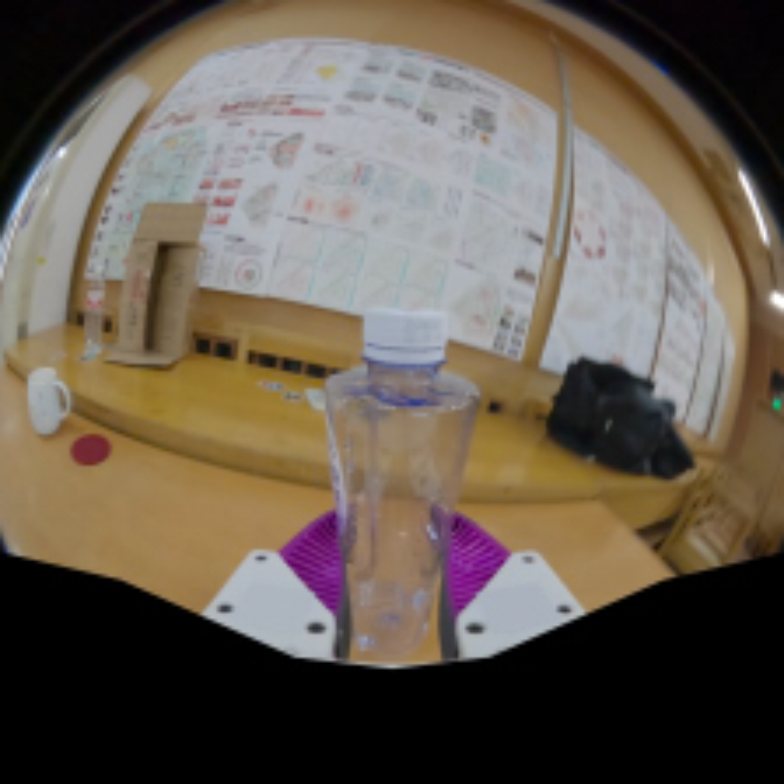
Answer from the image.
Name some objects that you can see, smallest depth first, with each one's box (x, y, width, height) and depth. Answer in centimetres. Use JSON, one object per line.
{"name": "brown cardboard box", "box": [105, 203, 101, 165], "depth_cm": 56.4}
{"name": "black bag", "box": [546, 357, 147, 123], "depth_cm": 68.2}

